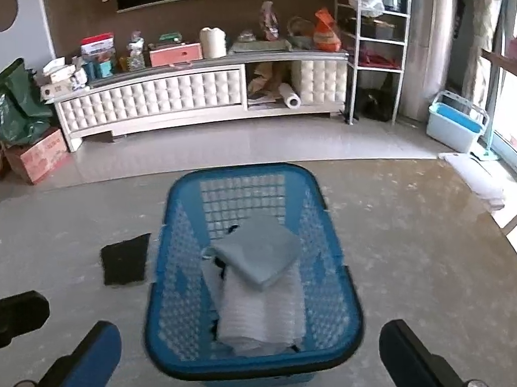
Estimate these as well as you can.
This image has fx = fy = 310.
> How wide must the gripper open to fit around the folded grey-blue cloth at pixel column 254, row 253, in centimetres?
I'd say 6.7 centimetres.
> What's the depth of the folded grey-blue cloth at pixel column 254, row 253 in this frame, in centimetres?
Somewhere near 29.8 centimetres.
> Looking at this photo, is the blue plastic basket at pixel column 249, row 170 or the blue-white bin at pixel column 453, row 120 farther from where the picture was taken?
The blue-white bin is further.
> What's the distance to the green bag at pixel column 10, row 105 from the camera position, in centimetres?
That's 115.6 centimetres.
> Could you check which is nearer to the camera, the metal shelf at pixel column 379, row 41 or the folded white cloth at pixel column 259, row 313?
That would be the folded white cloth.
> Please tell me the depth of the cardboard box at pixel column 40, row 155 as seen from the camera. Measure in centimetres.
136.4 centimetres.
